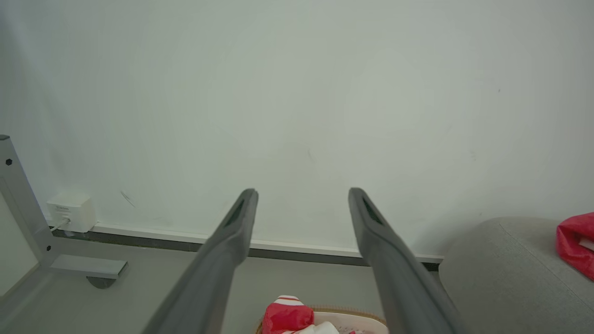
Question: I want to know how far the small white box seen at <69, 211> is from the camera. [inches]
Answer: 22.3 inches

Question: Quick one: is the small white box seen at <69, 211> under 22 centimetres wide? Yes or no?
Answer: yes

